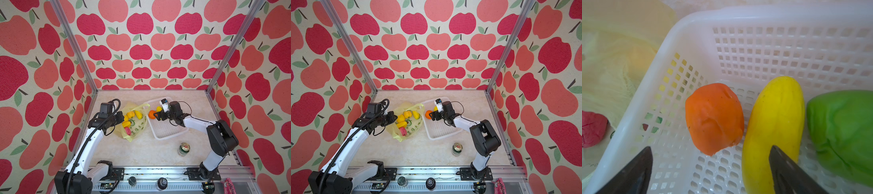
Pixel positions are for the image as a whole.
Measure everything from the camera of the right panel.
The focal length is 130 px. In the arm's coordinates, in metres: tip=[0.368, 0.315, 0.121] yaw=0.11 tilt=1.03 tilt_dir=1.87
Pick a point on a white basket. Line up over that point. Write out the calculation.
White basket: pixel (786, 17)
Going straight down, the gripper lands at: (731, 156)
Offset right in the image: about 0.078 m
Offset up in the image: about 0.107 m
Image right, in the arm's axes = (cos(yaw), sin(yaw)) = (cos(0.11), sin(0.11)) = (0.994, 0.110)
Image up, in the arm's axes = (-sin(yaw), cos(yaw)) = (-0.110, 0.994)
Move = offset right * image right + offset up * image up = 0.078 * (0.994, 0.110) + 0.107 * (-0.110, 0.994) = (0.066, 0.115) m
New position = tip + move = (0.368, 0.315) + (0.066, 0.115) = (0.434, 0.430) m
Length of the move = sqrt(0.066^2 + 0.115^2) = 0.133 m
Already lined up (within 0.02 m)? 0.133 >= 0.02, so no
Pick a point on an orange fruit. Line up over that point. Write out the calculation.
Orange fruit: pixel (714, 116)
Going straight down, the gripper lands at: (731, 156)
Offset right in the image: about -0.001 m
Offset up in the image: about 0.030 m
Image right, in the arm's axes = (cos(yaw), sin(yaw)) = (cos(0.11), sin(0.11)) = (0.994, 0.110)
Image up, in the arm's axes = (-sin(yaw), cos(yaw)) = (-0.110, 0.994)
Move = offset right * image right + offset up * image up = -0.001 * (0.994, 0.110) + 0.030 * (-0.110, 0.994) = (-0.004, 0.030) m
New position = tip + move = (0.368, 0.315) + (-0.004, 0.030) = (0.364, 0.345) m
Length of the move = sqrt((-0.004)^2 + 0.030^2) = 0.030 m
Already lined up (within 0.02 m)? 0.030 >= 0.02, so no
